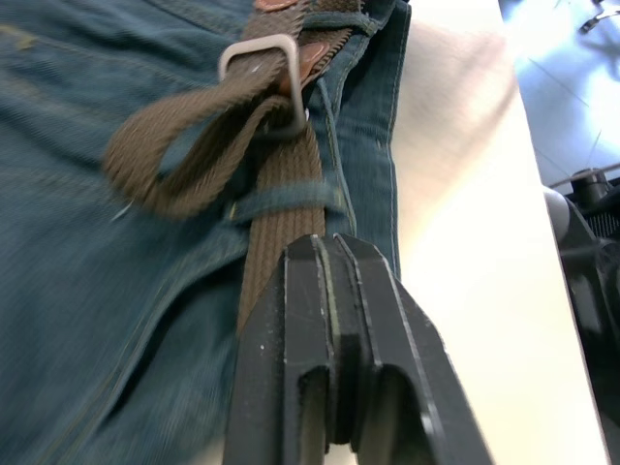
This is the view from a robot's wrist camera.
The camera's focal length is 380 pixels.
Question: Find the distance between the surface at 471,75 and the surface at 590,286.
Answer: 0.221 m

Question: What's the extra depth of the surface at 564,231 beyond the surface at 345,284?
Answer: 0.325 m

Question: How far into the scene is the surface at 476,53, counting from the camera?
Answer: 0.359 m

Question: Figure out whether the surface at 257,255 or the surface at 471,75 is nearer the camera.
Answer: The surface at 257,255

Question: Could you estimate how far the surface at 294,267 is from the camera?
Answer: 0.071 m

